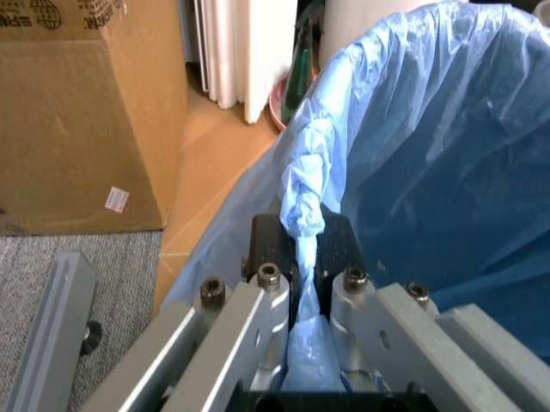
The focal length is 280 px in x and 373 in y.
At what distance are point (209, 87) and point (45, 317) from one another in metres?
0.517

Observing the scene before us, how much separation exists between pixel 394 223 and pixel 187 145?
1.766 ft

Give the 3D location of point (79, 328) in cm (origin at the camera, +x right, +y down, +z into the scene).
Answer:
(-27.8, 12.8, 40.0)

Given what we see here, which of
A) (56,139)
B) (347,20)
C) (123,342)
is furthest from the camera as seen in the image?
(347,20)

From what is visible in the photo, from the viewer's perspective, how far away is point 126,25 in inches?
14.45

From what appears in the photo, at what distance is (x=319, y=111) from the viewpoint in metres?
0.119

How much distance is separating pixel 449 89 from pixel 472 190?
69mm

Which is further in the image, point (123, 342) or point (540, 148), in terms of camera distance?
point (123, 342)

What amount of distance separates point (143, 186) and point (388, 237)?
0.388 metres

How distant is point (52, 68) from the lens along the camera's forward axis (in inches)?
13.11

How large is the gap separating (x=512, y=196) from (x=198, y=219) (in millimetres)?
492

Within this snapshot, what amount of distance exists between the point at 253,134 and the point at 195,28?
0.853ft

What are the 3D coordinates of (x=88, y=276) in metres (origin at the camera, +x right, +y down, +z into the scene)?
(-0.283, 0.077, 0.426)

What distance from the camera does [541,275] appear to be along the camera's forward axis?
0.624 ft

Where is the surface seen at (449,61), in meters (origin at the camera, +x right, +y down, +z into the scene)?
(0.098, -0.062, 0.152)

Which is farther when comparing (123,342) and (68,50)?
(123,342)

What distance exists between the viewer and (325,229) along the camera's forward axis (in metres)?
0.105

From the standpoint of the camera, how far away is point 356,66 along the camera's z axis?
0.438 feet

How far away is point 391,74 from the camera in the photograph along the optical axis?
150mm

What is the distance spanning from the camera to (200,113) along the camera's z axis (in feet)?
2.351

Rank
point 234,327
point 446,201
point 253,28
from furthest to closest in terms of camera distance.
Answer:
point 253,28
point 446,201
point 234,327

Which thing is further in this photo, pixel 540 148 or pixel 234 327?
pixel 540 148

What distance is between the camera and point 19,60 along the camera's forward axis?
1.060 ft
